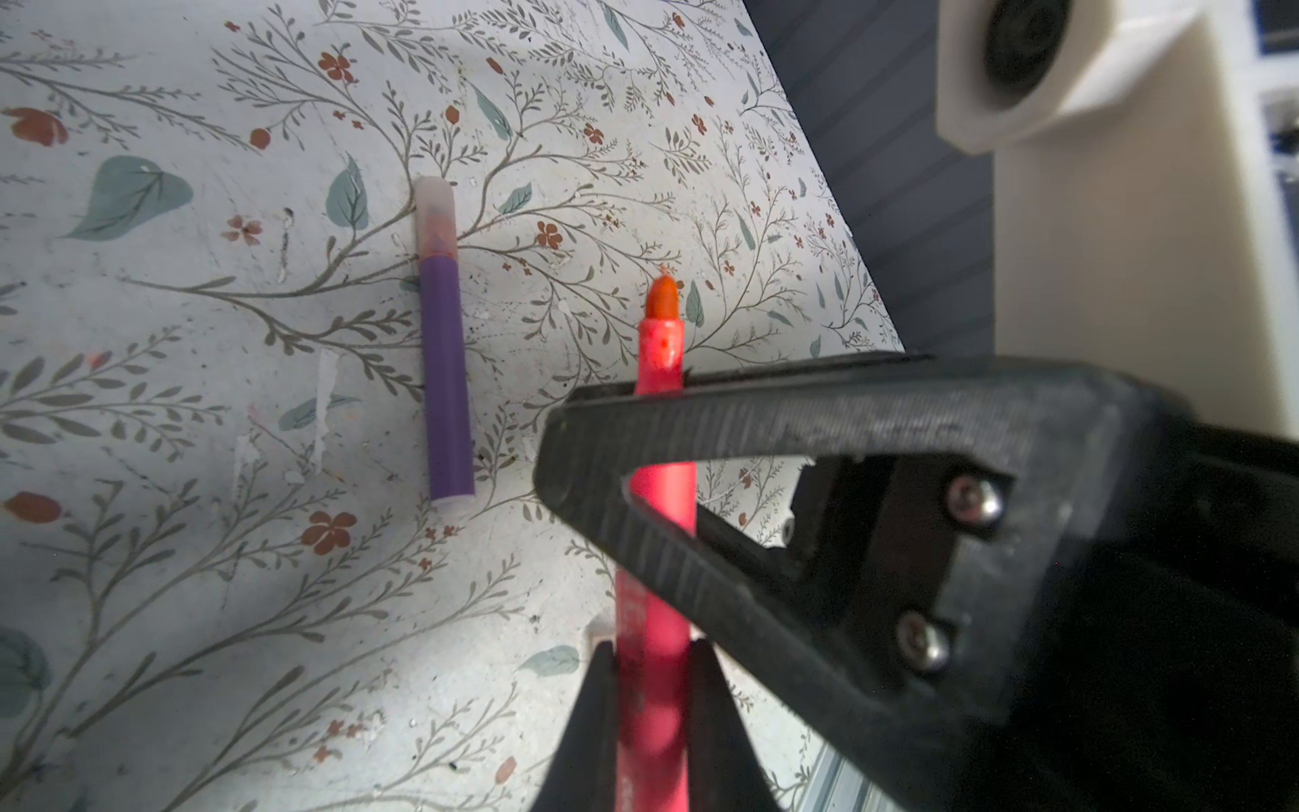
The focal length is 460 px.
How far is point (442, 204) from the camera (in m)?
0.197
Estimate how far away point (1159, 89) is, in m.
0.062
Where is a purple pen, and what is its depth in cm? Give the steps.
Pixel: (435, 204)
Opposite edges: (430, 177), (453, 496)
Span in the image = √((453 − 430)² + (496 − 177)²) = 320 px
Real span ≈ 13.0 cm
Distance = focal length × real span / span in the image = 460 × 13.0 / 320 = 18.7 cm
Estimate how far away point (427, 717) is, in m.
0.153
